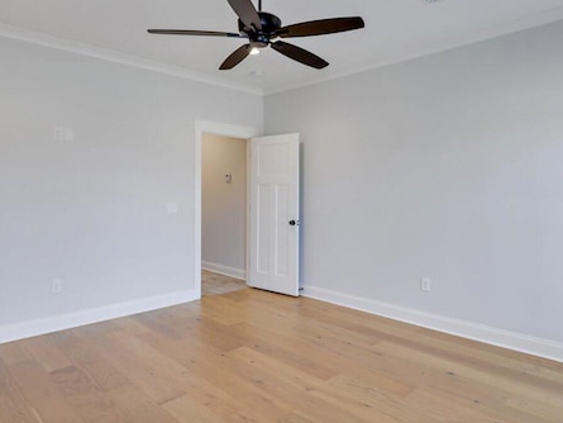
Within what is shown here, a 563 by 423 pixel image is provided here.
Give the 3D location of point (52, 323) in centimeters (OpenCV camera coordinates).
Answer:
(-217, 107, 374)

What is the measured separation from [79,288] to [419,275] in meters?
3.43

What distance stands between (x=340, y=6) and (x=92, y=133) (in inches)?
106

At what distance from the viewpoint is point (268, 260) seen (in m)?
5.19

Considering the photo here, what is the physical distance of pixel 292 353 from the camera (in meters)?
3.19

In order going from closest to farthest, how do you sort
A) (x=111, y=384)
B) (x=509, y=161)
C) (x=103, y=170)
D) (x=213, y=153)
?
(x=111, y=384)
(x=509, y=161)
(x=103, y=170)
(x=213, y=153)

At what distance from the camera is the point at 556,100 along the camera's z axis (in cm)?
299

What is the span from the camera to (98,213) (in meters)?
4.02

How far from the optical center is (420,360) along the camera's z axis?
3.06 metres

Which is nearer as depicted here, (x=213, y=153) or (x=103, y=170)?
(x=103, y=170)

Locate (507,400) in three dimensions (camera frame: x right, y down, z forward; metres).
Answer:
(1.49, 1.24, 2.45)

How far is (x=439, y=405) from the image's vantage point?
7.89 ft

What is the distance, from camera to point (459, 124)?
3.57m

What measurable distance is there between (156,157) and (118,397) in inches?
104

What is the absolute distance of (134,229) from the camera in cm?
428

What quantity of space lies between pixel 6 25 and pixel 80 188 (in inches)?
59.0

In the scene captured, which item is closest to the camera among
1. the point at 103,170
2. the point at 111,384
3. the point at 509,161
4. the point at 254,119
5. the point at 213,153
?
the point at 111,384

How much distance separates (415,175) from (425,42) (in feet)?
4.17

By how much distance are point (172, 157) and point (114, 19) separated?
5.32 ft

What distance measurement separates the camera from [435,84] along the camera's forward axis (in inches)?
147

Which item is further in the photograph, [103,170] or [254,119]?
[254,119]

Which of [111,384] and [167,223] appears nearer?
[111,384]

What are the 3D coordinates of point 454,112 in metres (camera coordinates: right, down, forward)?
(1.66, -0.95, 3.60)
